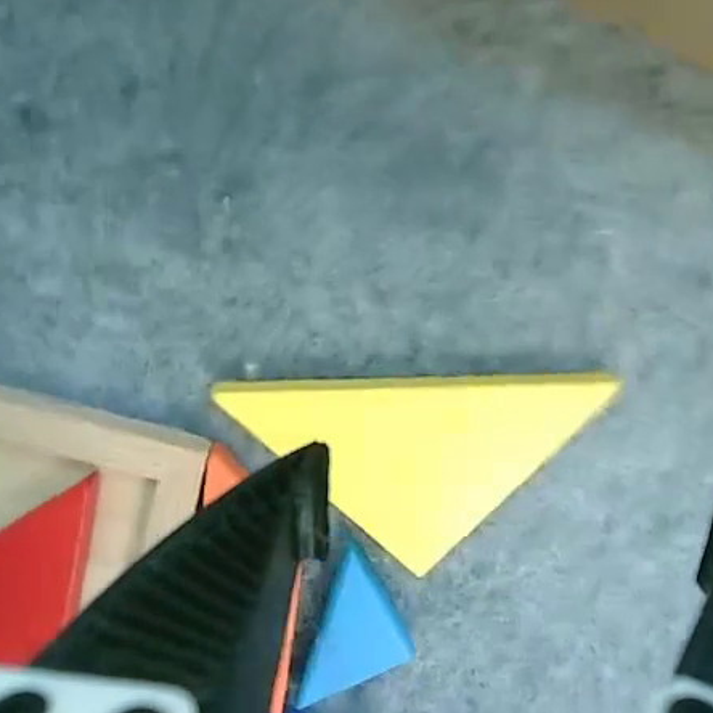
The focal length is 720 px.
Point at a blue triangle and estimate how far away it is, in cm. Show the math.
Position in the image: (352, 628)
Opposite edges: (319, 624), (414, 655)
Apparent span = sqrt((414 - 319)**2 + (655 - 624)**2) = 100 px
Actual span ~ 2.6 cm
Depth = focal length * actual span / apparent span = 720 * 2.6 / 100 = 18.7 cm
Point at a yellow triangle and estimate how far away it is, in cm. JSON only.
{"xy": [423, 444], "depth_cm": 17.2}
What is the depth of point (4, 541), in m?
0.172
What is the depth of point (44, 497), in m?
0.178
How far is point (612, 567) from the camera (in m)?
0.191
